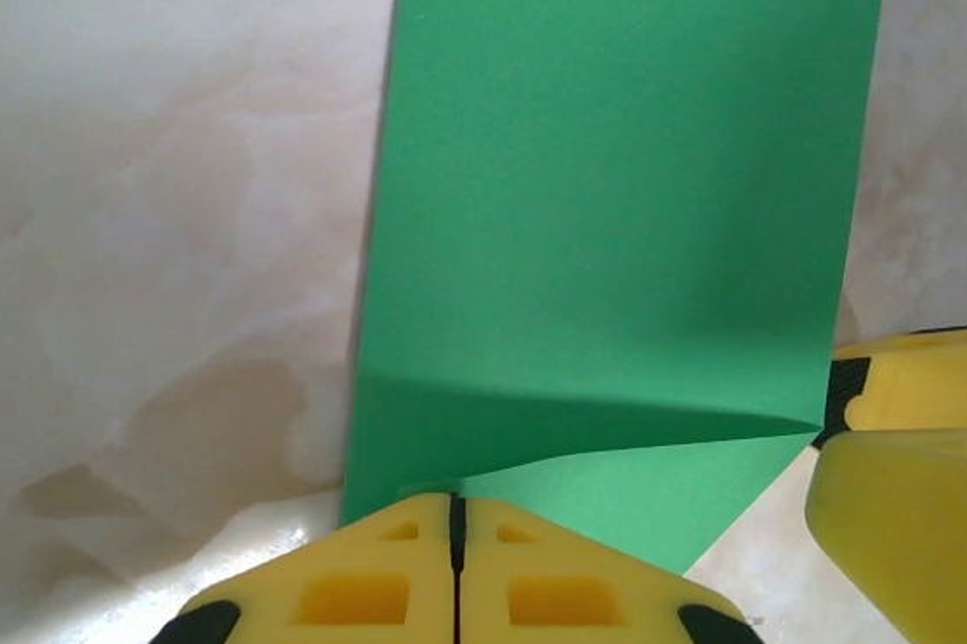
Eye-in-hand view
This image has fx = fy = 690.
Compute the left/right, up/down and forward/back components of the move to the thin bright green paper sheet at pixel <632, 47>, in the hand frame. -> Right by 3.1 cm, up by 5.6 cm, forward by 6.0 cm.
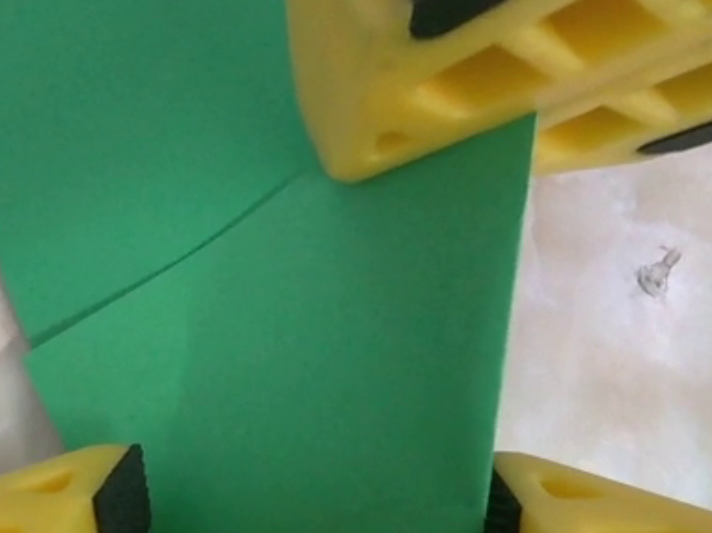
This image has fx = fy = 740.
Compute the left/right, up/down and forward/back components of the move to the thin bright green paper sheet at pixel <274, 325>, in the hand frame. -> Left by 0.5 cm, up by 1.5 cm, forward by 1.4 cm.
